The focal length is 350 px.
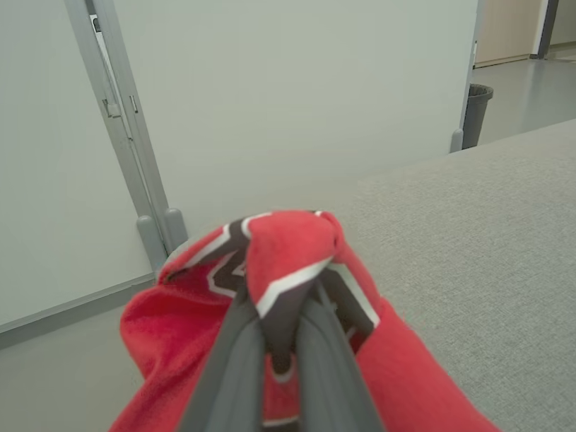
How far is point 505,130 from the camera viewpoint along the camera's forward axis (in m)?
1.927

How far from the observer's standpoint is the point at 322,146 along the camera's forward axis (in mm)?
964

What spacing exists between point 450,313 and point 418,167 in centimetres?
34.2

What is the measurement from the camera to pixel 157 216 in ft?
2.701

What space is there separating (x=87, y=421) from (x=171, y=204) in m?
0.475

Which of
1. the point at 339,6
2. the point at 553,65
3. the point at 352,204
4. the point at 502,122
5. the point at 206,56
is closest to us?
the point at 352,204

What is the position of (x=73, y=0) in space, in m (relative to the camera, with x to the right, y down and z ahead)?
(-0.386, -0.390, 0.594)

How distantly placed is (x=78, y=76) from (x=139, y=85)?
0.112 m

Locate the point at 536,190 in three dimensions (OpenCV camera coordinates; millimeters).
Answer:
(339, -35, 488)

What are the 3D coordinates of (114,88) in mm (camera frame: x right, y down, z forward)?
(-352, -260, 680)

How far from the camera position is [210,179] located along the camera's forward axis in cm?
84.9

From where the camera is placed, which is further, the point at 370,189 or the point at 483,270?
the point at 370,189

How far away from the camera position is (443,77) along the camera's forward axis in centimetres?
106.6

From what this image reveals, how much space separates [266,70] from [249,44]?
6.8 cm

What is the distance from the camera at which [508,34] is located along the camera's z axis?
10.560 ft

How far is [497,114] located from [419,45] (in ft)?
4.907

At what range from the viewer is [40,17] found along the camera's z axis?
1.897ft

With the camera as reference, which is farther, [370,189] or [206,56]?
[206,56]

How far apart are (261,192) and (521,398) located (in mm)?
747

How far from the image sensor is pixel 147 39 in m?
0.670

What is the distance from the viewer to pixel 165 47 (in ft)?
2.269

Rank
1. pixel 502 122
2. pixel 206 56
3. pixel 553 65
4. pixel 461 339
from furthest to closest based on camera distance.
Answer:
pixel 553 65
pixel 502 122
pixel 206 56
pixel 461 339

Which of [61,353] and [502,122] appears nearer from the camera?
[61,353]
